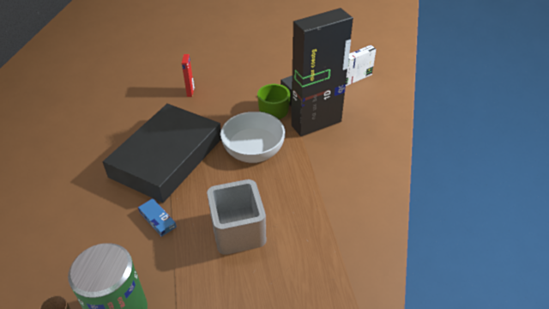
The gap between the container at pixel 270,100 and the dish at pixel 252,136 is 19 millimetres.
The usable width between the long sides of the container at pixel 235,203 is 58 millimetres.
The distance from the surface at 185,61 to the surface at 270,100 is 178 millimetres.
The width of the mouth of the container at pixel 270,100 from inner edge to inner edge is 53 millimetres.
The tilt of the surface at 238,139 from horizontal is 0 deg.
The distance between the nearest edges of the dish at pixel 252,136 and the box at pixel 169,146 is 5 millimetres.
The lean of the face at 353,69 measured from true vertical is 0 deg.
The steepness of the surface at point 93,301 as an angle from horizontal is 90 deg.
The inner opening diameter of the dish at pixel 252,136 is 106 millimetres.
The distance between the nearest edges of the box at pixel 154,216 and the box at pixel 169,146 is 8 millimetres.
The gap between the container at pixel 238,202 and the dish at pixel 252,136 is 84 millimetres.
